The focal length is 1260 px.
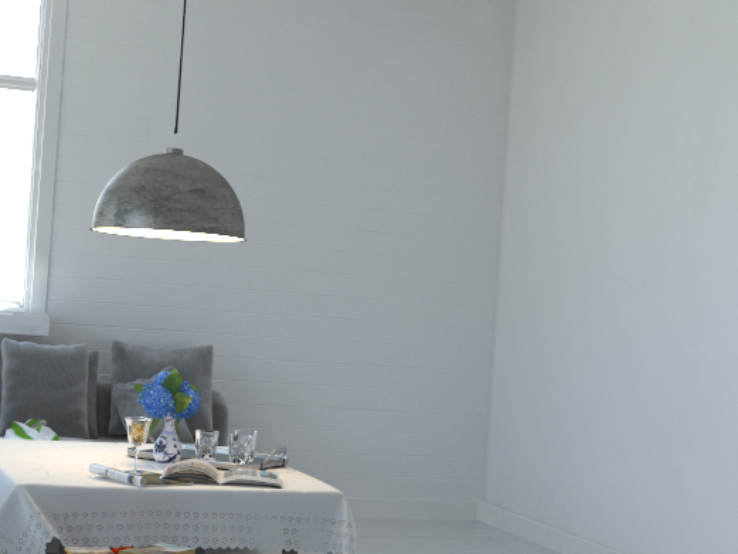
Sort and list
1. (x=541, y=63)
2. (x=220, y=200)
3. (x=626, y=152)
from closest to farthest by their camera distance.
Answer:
(x=220, y=200)
(x=626, y=152)
(x=541, y=63)

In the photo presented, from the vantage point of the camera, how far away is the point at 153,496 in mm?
4061

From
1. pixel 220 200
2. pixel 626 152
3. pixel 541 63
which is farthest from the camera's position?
pixel 541 63

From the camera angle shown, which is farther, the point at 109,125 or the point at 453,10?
the point at 453,10

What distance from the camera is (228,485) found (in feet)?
14.1

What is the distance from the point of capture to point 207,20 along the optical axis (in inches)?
317

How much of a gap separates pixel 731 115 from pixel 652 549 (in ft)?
7.52

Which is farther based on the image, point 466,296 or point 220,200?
point 466,296

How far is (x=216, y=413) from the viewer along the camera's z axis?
24.9ft

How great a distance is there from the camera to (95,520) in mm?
4004

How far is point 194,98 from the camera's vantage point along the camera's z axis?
315 inches

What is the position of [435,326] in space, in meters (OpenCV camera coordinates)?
(0.45, 0.34, 8.58)

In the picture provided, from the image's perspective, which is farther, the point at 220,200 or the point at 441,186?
the point at 441,186

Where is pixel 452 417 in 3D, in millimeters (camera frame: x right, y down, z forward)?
(565, 956, 8617)

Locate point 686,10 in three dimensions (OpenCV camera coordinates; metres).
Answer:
(1.68, -1.42, 6.87)

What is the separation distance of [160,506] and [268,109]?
4499 millimetres

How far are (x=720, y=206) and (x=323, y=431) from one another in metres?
3.07

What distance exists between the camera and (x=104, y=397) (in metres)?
7.38

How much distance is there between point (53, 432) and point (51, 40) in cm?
250

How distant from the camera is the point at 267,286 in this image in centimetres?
816

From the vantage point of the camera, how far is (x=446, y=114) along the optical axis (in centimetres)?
862

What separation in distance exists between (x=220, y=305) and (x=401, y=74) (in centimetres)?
199

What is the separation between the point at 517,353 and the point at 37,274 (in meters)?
3.15
